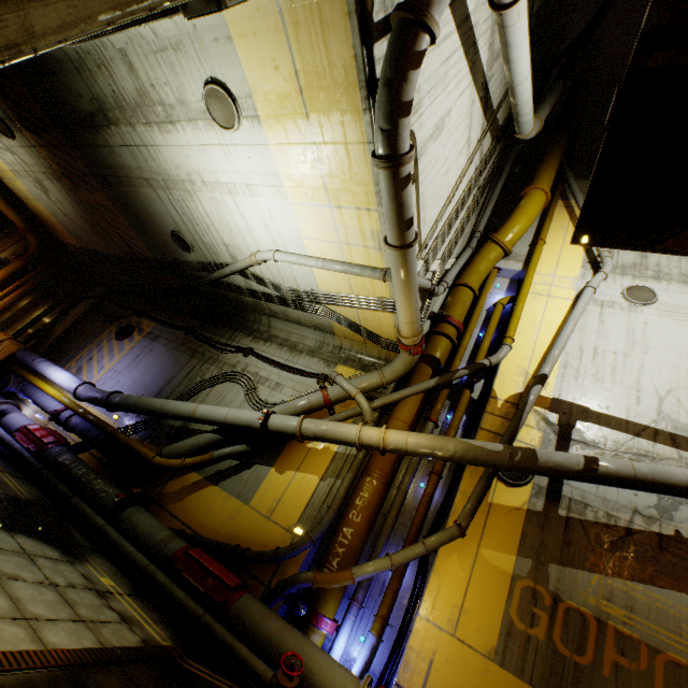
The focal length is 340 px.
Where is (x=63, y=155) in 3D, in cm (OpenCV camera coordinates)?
(-854, -575, 1049)

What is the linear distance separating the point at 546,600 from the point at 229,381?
30.5 feet

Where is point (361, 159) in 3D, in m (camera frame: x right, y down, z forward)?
(0.30, -3.13, 5.84)

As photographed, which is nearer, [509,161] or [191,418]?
[191,418]

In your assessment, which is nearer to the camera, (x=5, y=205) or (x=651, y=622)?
(x=651, y=622)

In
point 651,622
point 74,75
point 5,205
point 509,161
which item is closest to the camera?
point 651,622

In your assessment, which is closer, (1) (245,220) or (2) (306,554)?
(2) (306,554)

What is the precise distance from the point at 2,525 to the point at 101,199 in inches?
405

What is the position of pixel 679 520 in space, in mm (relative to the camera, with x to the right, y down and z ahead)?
(6268, 3299, 6418)

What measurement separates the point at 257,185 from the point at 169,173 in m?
2.90

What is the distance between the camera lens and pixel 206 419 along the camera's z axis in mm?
8781

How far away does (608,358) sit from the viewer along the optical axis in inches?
345

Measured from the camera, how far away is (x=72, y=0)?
2.03 m

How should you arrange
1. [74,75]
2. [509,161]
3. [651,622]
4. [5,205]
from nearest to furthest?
[651,622] → [74,75] → [509,161] → [5,205]

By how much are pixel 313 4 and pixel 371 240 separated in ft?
11.8

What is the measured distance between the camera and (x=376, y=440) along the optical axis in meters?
7.41

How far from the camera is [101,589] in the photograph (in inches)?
199

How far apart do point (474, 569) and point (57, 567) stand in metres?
6.89

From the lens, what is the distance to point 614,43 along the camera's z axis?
22672mm

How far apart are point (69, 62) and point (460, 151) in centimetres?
926

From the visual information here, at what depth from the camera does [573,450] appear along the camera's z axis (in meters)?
7.56

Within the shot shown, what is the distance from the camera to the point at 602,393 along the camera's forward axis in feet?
27.0

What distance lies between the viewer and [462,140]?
9.05 m
